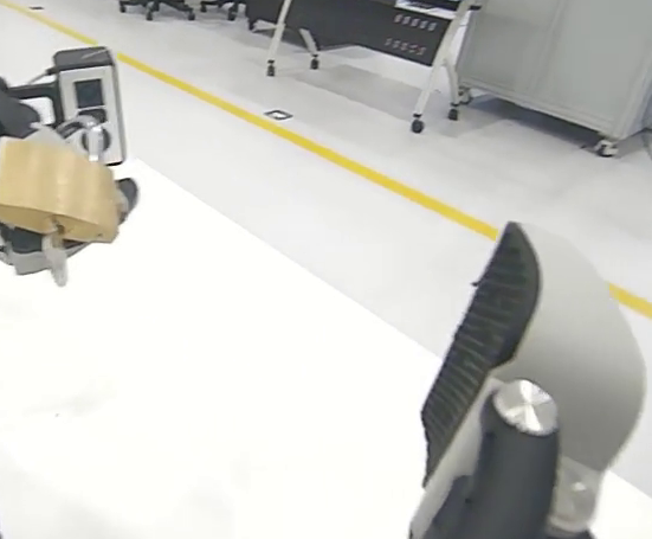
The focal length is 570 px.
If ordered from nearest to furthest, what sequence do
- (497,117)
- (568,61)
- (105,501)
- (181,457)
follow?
(105,501) < (181,457) < (568,61) < (497,117)

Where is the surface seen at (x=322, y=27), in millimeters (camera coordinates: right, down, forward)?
(-5, -1512, 3651)

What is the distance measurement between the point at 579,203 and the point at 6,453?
2.684 m

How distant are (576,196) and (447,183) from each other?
21.13 inches

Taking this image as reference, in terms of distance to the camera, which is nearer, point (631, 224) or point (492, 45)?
point (631, 224)

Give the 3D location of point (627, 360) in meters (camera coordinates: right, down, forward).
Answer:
(0.040, 0.012, 0.090)

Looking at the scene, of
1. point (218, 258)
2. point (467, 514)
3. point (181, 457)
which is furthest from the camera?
point (218, 258)

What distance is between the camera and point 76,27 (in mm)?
3963

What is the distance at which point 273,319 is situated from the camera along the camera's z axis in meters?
0.552

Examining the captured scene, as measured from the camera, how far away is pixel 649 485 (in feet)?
4.930

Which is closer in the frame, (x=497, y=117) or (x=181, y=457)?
(x=181, y=457)

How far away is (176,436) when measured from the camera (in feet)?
1.382

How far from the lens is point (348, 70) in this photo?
12.925 ft

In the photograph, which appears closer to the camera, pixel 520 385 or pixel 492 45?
pixel 520 385

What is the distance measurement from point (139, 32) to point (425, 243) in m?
3.062

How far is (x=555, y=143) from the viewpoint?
128.74 inches

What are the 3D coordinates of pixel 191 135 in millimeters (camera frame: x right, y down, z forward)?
(-643, -654, 2755)

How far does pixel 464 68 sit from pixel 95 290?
3.335 m

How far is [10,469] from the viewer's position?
0.366m

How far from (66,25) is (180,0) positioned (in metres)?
1.151

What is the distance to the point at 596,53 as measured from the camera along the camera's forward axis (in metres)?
3.079

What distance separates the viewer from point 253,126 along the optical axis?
2.950 metres

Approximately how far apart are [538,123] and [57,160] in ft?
11.949
